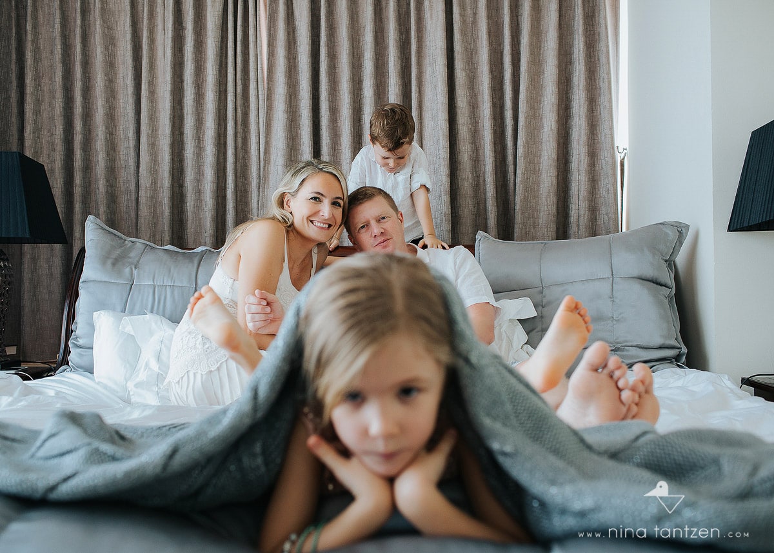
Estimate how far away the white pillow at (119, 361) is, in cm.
182.5
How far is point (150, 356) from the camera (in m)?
1.766
